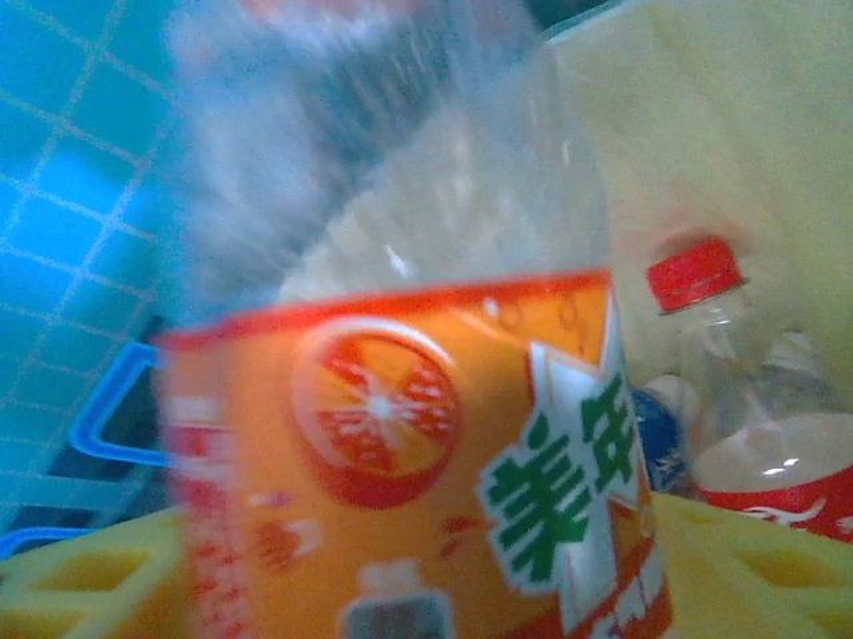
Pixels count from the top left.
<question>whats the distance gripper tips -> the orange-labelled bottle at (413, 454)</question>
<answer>about 1.9 inches</answer>
